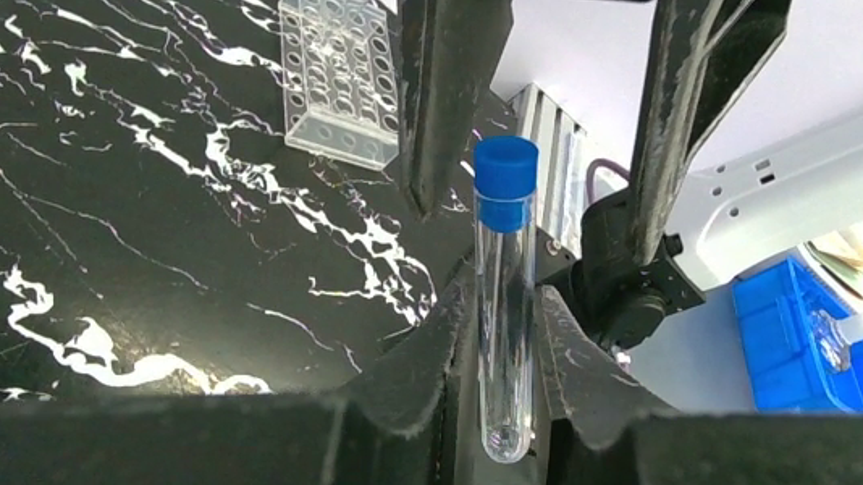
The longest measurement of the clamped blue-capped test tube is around 71 mm.
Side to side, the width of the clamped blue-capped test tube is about 12 mm.
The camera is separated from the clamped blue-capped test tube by 129 mm.
